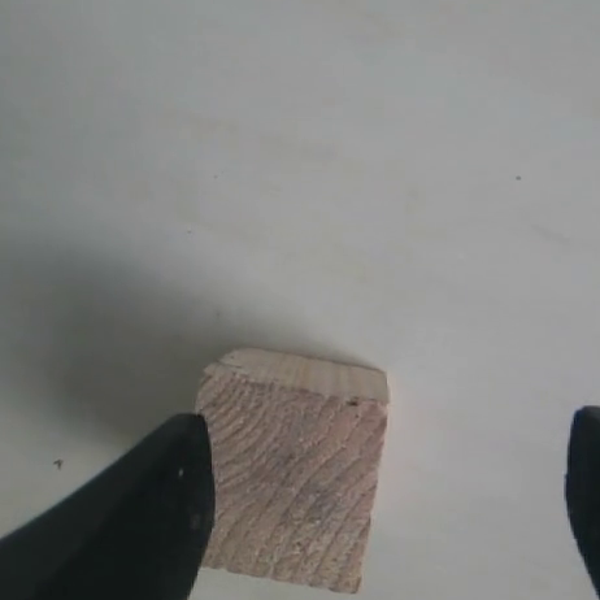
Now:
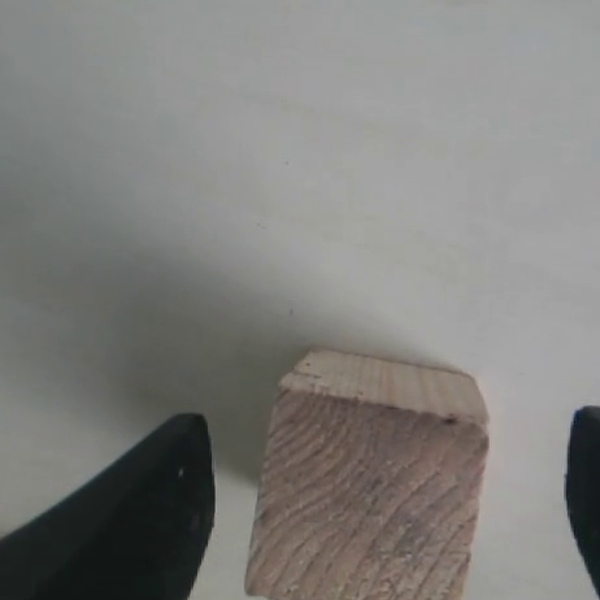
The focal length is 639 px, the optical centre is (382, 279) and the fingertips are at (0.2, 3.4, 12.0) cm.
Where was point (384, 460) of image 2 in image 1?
[297, 438]
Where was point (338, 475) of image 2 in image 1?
[255, 452]
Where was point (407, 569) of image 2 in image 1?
[316, 533]
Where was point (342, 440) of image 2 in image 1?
[259, 421]
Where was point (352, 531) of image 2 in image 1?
[268, 501]
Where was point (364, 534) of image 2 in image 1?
[278, 503]
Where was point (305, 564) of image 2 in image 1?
[226, 531]
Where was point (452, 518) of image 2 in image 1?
[355, 488]
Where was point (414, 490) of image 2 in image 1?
[322, 463]
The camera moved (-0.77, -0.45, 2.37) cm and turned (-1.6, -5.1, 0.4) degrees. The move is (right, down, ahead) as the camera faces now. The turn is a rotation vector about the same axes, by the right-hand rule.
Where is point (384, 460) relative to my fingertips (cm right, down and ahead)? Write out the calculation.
In image 1: (297, 438)
Lens distortion: small
With the camera's turn undone = (297, 438) rotated by (1.6, 5.1, -0.4) degrees = (356, 418)
Parallax in y = 418 − 460 = -42 px
Pixels from centre = 418 − 279 = 139 px
Depth = (focal length × move down − pixels from centre × move ahead) / parallax = (639 × (-0.45) − 139 × 2.37) / (-42) = (-287.55 − 329.43) / (-42) = -616.98 / (-42) = 14.7 cm
Right of the camera = (x − centre x) × depth / focal length = (384 − 382) × 14.7 / 639 = 0.0 cm
Down from the camera = (y − centre y) × depth / focal length = (460 − 279) × 14.7 / 639 = 4.2 cm
Offset = (right, down, depth) − fingertips = (0.0, 4.2, 14.7) − (0.2, 3.4, 12.0) = (-0.2, 0.8, 2.7) cm
Would closing now pinch that exact spot? no
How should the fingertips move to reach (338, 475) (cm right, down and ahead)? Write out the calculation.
In image 1: (255, 452)
Lens distortion: small
With the camera's turn undone = (255, 452) rotated by (1.6, 5.1, -0.4) degrees = (315, 431)
Parallax in y = 431 − 475 = -44 px
Pixels from centre = 431 − 279 = 152 px
Depth = (focal length × move down − pixels from centre × move ahead) / parallax = (639 × (-0.45) − 152 × 2.37) / (-44) = (-287.55 − 360.24) / (-44) = -647.79 / (-44) = 14.7 cm
Right of the camera = (x − centre x) × depth / focal length = (338 − 382) × 14.7 / 639 = -1.0 cm
Down from the camera = (y − centre y) × depth / focal length = (475 − 279) × 14.7 / 639 = 4.5 cm
Offset = (right, down, depth) − fingertips = (-1.0, 4.5, 14.7) − (0.2, 3.4, 12.0) = (-1.2, 1.1, 2.7) cm
Would closing now pinch that exact spot? no
